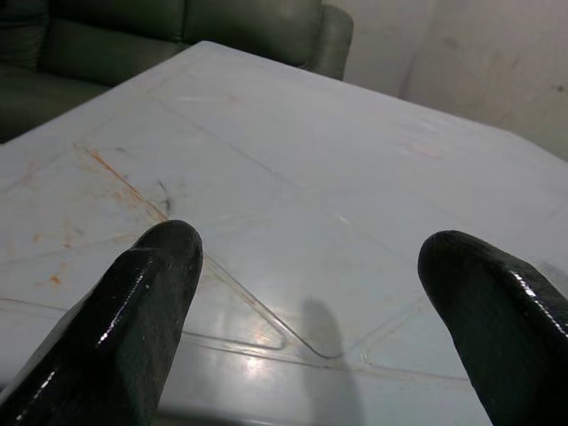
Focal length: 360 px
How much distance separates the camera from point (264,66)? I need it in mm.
Roughly 690 mm from the viewpoint.
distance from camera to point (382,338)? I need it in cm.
The camera is 17.6 cm from point (382,338).
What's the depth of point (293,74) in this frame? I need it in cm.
The camera is 70.0 cm from point (293,74).
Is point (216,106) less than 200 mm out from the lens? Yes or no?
no
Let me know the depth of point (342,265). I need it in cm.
Looks like 21.7 cm.
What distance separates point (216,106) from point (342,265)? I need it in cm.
Roughly 27.3 cm.
